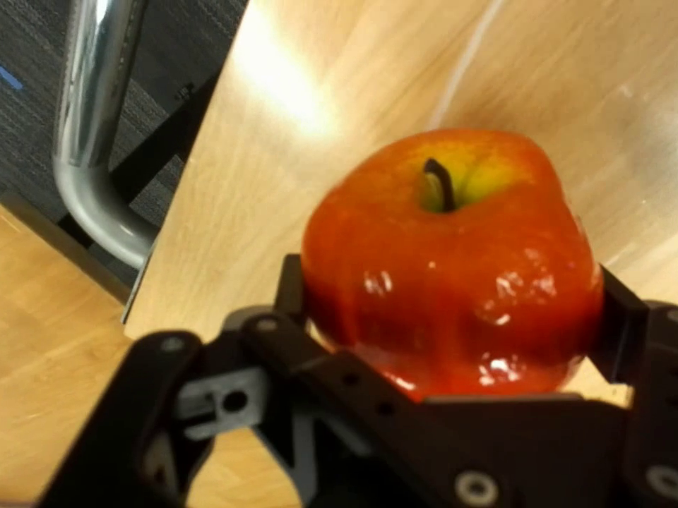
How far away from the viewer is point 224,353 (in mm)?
114

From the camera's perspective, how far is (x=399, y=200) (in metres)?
0.133

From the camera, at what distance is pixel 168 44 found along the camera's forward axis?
103.0 centimetres

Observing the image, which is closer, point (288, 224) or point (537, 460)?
point (537, 460)

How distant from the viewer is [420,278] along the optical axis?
4.68 inches

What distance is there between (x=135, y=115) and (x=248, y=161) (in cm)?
107.2

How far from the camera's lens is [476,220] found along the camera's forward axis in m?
0.123

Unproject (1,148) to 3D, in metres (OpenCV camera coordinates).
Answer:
(-0.817, -0.256, 1.292)

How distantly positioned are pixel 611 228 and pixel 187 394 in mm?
148

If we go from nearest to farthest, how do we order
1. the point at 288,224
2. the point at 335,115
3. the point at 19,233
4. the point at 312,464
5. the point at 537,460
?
1. the point at 537,460
2. the point at 312,464
3. the point at 335,115
4. the point at 288,224
5. the point at 19,233

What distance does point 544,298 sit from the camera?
0.116 metres

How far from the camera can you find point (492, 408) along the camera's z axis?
90 mm

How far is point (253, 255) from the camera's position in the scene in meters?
0.223

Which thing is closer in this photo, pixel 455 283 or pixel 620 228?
pixel 455 283

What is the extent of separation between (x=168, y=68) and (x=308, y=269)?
1.054m

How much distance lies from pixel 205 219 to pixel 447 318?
0.424 feet

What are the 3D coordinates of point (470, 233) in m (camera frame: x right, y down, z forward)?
(0.031, -0.005, 0.120)
